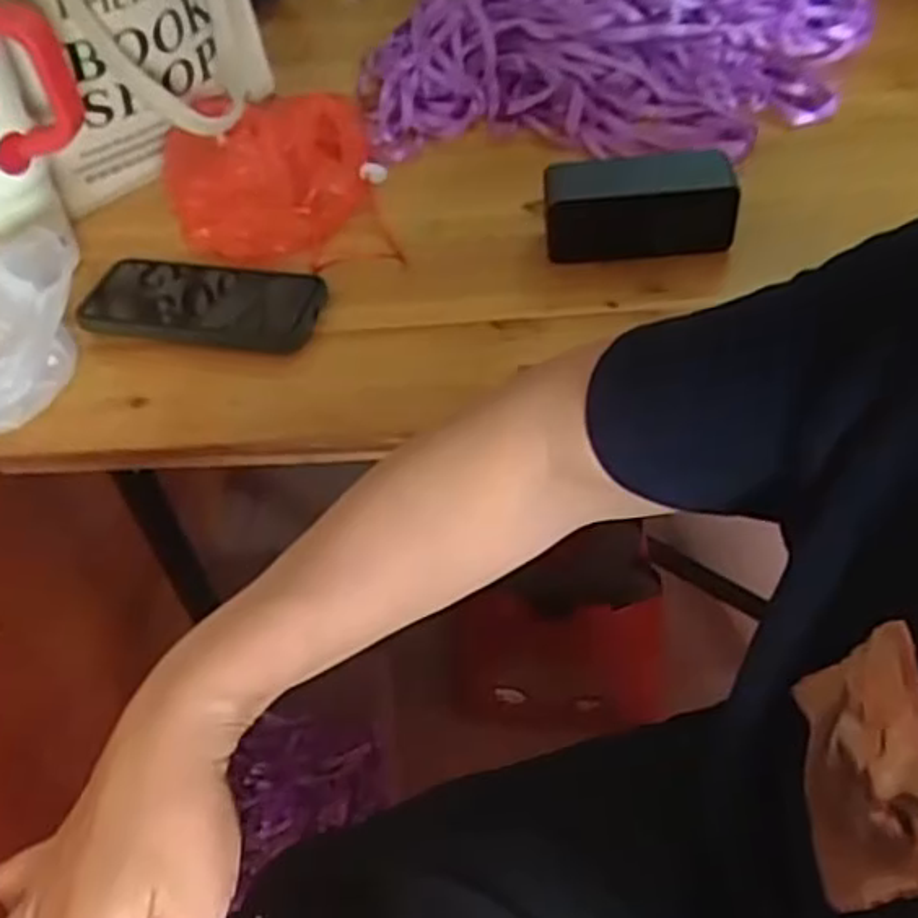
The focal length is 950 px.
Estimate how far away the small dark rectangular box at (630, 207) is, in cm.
66.5
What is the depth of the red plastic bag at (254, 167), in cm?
74.0
